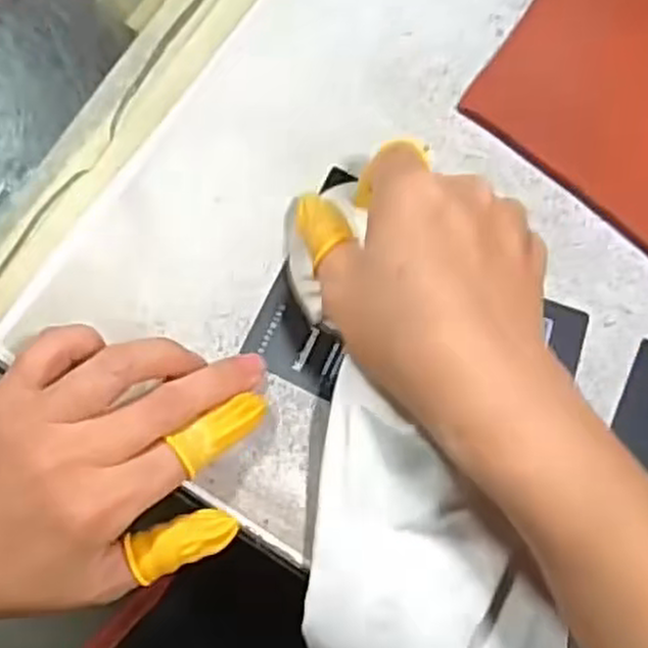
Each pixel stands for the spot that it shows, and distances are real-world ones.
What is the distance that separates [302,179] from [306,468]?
0.380ft

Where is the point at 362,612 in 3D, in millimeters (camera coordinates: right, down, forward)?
(14, 108, 285)

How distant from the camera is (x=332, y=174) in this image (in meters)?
0.329

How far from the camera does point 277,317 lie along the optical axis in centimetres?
31.2

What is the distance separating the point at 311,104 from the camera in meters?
0.333

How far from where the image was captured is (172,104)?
319 millimetres

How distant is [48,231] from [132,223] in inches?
1.25

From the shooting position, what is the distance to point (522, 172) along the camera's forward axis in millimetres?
344

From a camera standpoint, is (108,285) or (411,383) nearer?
(411,383)

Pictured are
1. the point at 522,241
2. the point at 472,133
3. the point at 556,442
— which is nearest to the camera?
the point at 556,442

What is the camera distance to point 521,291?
268 mm

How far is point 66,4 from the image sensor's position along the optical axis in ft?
1.067

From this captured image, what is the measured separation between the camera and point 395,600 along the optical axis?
0.285 metres

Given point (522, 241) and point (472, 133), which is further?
point (472, 133)

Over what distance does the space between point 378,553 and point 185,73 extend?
0.665 feet

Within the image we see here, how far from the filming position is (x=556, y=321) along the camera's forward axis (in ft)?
1.106

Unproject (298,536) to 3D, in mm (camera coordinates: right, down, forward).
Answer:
(-10, 82, 295)

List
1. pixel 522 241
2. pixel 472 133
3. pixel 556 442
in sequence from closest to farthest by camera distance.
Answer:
pixel 556 442
pixel 522 241
pixel 472 133

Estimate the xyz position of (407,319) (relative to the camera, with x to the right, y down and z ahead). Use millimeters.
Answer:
(26, -1, 255)

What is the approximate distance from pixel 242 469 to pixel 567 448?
0.118m

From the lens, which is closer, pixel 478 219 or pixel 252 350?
pixel 478 219

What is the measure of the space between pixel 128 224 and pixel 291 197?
65mm

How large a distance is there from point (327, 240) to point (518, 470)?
10.8 cm
